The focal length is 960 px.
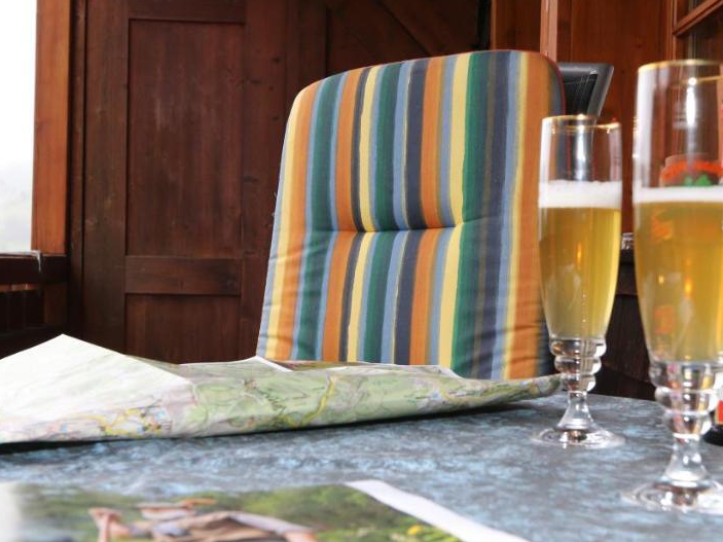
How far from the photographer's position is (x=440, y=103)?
1528 millimetres

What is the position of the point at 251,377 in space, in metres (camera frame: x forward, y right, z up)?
(0.90, -0.10, -0.10)

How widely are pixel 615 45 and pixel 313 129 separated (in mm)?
1071

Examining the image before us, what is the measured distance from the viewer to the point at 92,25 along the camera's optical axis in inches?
164

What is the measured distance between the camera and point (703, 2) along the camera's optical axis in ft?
6.51

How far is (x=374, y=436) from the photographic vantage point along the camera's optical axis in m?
0.82

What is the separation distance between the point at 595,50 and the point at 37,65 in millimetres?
2631

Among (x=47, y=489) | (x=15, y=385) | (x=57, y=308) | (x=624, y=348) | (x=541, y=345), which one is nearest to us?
(x=47, y=489)

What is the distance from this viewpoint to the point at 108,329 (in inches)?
163

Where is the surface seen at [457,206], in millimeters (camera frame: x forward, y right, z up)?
(1488, 150, 101)

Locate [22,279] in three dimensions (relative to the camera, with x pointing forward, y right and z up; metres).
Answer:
(3.41, -1.17, -0.03)

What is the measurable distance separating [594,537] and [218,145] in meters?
3.80

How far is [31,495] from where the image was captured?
53 centimetres

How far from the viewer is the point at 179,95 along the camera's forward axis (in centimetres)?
416

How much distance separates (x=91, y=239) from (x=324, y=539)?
154 inches

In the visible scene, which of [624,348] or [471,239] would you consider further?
[624,348]

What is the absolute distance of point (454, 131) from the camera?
1.50 metres

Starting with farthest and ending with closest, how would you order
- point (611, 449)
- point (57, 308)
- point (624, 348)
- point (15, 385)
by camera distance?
point (57, 308) > point (624, 348) > point (15, 385) > point (611, 449)

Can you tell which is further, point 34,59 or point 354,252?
point 34,59

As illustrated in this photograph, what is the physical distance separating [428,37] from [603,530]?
147 inches

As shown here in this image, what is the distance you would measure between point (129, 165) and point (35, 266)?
0.76 m

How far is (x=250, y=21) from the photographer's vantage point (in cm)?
415

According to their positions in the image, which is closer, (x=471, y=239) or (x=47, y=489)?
(x=47, y=489)
